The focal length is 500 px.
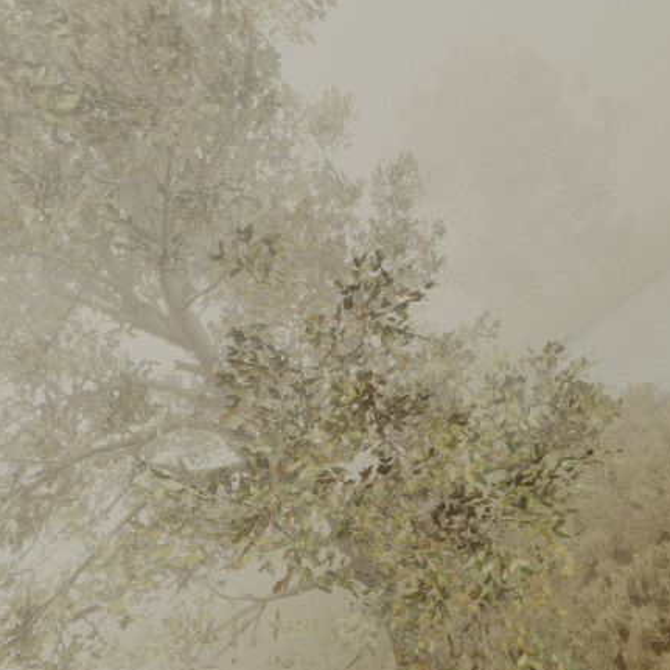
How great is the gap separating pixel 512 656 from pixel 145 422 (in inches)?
216

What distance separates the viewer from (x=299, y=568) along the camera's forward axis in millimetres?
4849

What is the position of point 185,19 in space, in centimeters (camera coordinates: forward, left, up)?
(724, 188, 407)

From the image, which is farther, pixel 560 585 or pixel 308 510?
pixel 560 585

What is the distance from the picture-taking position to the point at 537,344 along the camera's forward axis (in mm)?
27169

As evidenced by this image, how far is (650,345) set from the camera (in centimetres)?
1791

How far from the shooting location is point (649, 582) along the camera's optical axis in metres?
7.50

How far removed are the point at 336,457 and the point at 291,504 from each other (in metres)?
0.67

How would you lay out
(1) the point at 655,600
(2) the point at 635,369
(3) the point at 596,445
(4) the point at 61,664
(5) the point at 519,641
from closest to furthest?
(5) the point at 519,641
(4) the point at 61,664
(1) the point at 655,600
(3) the point at 596,445
(2) the point at 635,369

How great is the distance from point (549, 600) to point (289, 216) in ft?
28.2

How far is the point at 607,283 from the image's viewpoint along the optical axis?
101 ft

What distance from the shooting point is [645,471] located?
33.5 feet

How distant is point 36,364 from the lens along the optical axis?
754 cm

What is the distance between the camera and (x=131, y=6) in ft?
21.7

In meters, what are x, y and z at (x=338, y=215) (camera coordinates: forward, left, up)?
(10.64, -0.14, 2.41)

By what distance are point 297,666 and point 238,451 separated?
8485 mm

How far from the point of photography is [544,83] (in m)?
28.5

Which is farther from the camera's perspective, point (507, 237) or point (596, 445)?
point (507, 237)

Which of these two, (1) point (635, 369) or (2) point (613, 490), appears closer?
(2) point (613, 490)

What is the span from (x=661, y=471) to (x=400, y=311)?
8574 mm

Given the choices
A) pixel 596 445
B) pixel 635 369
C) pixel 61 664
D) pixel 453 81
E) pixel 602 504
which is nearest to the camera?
pixel 61 664

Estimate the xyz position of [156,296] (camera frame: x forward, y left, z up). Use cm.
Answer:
(1015, 335, 67)

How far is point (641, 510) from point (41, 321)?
41.5 ft
